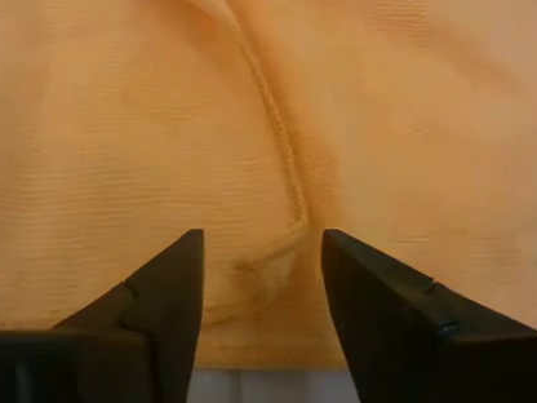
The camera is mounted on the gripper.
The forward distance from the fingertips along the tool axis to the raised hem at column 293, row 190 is 2.9 cm.
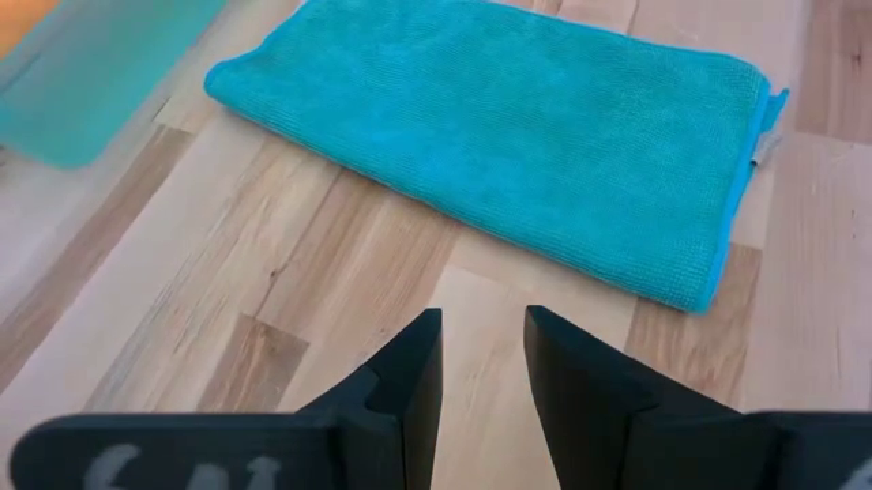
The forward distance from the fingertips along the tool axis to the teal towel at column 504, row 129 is 14.7 cm.
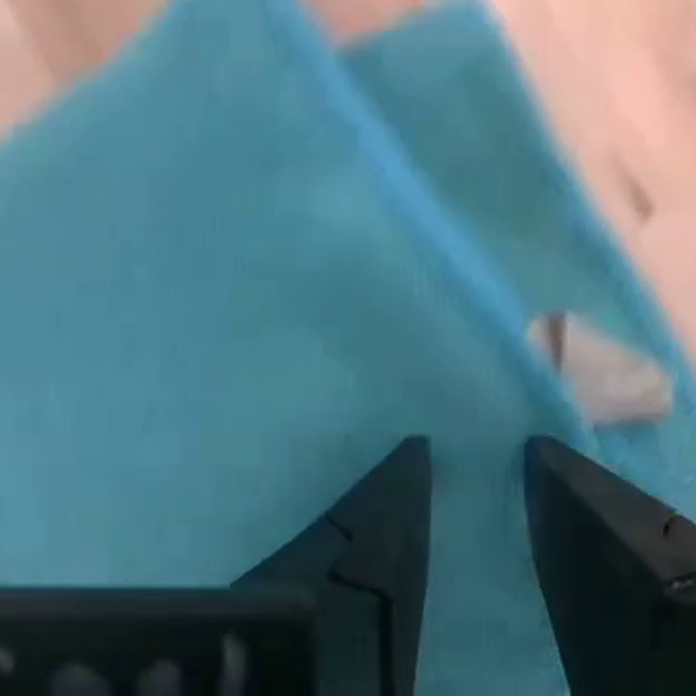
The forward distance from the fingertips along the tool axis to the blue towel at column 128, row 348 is 2.2 cm.
